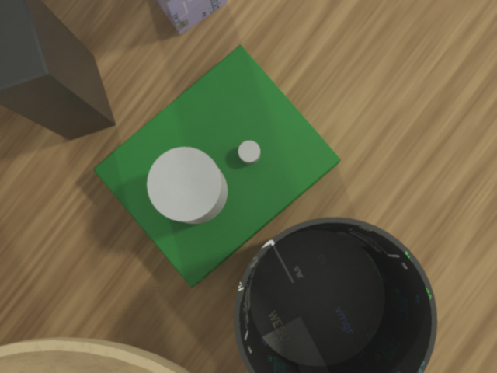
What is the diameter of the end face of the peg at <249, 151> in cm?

~0.8 centimeters

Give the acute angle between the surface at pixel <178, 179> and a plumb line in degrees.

~90°

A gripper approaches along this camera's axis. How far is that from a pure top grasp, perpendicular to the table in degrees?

~5°

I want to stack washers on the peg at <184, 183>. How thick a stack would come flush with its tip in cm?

~3.4 centimeters

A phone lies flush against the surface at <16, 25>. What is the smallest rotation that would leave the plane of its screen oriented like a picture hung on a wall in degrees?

~90°

